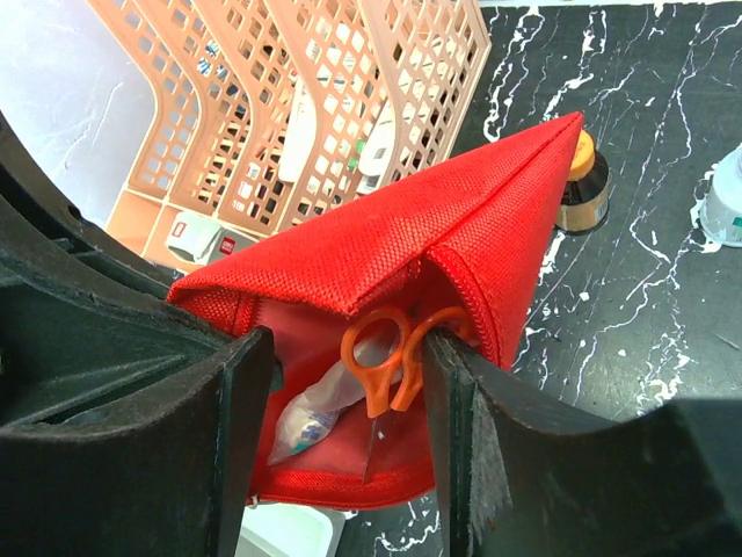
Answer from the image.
<question>Hey, is the hand aimed at the red first-aid pouch to within about 3 cm? Reply YES or NO.</question>
<answer>NO.</answer>
<question>How far do the fingertips need to slide left or right to match up with the brown bottle? (Unit: cm) Round it.</question>
<answer>For the brown bottle: 16 cm right.</answer>
<question>Moving forward 30 cm along where it's aimed, does the hand stay short of the brown bottle? Reply YES or NO.</question>
<answer>NO.</answer>
<question>Let me know the depth of the red first-aid pouch. (Unit: cm) Round it.</question>
<answer>Roughly 12 cm from the viewpoint.</answer>
